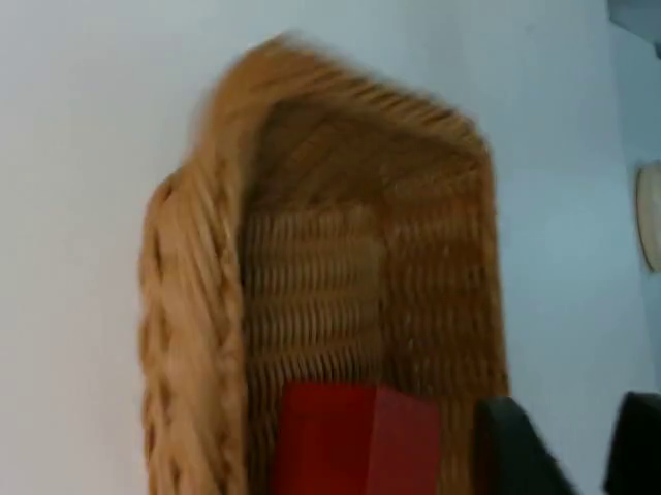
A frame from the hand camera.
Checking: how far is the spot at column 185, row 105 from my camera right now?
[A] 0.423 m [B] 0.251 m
B
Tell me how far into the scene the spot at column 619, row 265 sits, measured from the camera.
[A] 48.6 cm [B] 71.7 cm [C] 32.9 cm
B
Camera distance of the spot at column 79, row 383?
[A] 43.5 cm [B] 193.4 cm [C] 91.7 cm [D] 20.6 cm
D
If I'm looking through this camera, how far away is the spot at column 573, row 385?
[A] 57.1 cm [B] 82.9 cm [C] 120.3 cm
A
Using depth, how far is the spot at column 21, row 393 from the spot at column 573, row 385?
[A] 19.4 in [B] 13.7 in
A
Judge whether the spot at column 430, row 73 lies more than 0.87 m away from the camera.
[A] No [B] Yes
A
